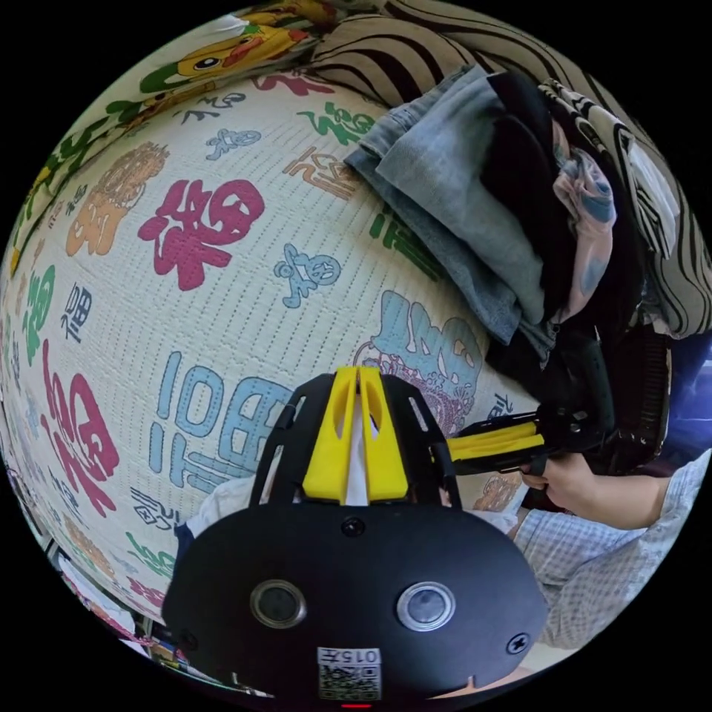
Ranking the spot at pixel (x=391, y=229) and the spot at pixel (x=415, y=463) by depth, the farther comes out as the spot at pixel (x=391, y=229).
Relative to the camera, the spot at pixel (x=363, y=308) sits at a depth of 7.5 in.
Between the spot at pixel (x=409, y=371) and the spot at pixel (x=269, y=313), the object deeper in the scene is the spot at pixel (x=409, y=371).
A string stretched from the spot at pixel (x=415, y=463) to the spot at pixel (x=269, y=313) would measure 6.1 in.
